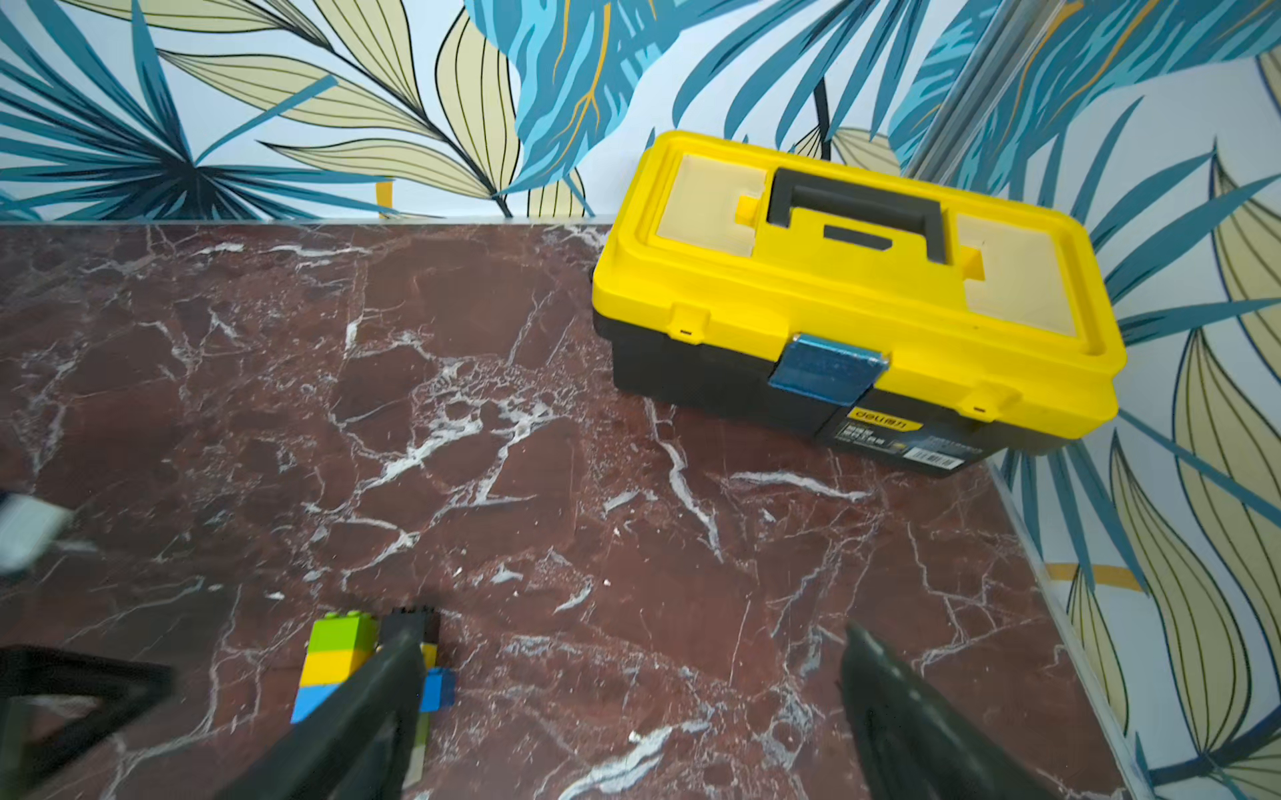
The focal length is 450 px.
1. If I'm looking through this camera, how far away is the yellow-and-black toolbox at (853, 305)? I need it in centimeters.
29.6cm
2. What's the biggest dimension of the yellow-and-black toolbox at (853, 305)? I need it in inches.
13.6in
